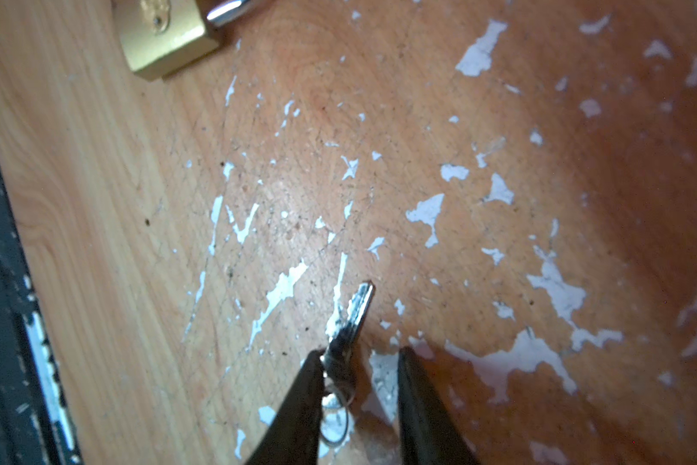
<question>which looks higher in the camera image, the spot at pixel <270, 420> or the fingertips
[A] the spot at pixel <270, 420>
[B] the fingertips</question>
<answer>[B]</answer>
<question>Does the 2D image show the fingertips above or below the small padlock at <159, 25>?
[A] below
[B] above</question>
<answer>[A]</answer>
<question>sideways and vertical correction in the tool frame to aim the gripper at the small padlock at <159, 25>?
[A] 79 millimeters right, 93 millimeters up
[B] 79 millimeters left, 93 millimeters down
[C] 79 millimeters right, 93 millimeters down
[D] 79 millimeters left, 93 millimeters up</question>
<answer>[D]</answer>
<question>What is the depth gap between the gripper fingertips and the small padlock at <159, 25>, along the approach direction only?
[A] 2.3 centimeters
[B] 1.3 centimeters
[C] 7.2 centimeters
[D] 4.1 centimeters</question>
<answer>[C]</answer>
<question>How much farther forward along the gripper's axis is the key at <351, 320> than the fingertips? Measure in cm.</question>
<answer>1.3 centimeters</answer>
